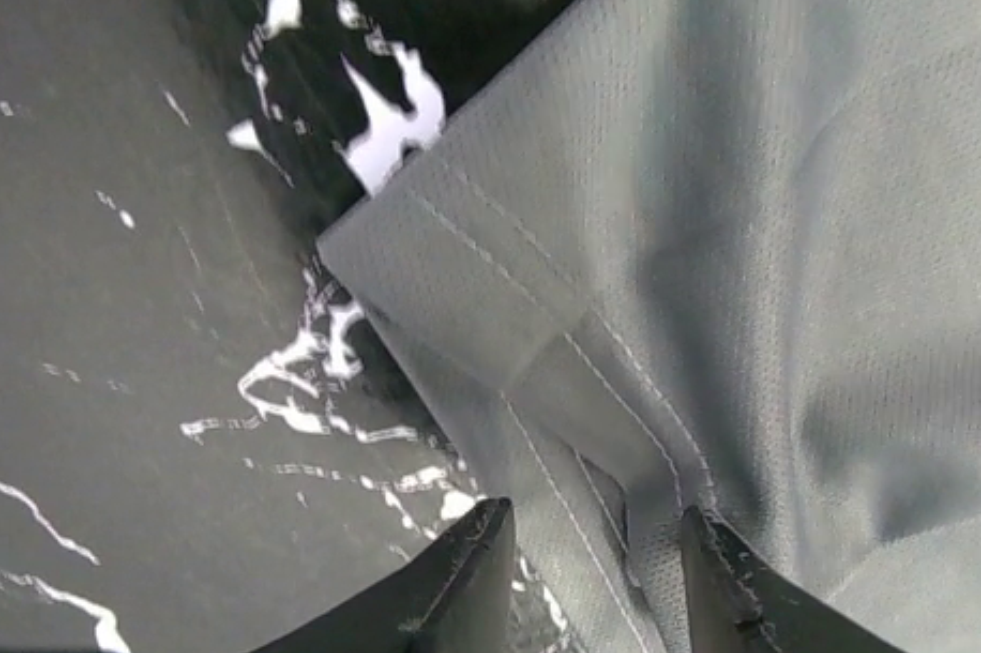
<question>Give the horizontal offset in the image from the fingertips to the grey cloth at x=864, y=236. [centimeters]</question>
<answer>Right 4.5cm</answer>
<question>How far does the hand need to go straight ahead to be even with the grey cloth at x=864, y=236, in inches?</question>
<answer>1.3in</answer>
